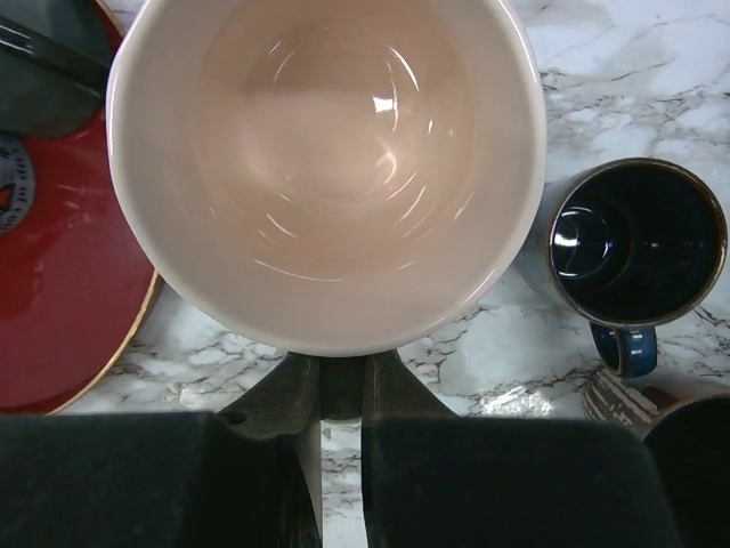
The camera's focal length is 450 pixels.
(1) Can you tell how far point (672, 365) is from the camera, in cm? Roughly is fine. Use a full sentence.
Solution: From the viewpoint of this photo, point (672, 365) is 24 centimeters away.
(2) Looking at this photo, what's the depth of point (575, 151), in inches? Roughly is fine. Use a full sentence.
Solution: Measured from the camera, point (575, 151) is 9 inches away.
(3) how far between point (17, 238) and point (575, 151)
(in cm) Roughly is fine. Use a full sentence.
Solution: The real-world distance between point (17, 238) and point (575, 151) is approximately 34 centimeters.
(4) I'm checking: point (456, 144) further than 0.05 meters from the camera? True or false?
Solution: True
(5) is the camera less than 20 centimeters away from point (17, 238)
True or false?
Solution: False
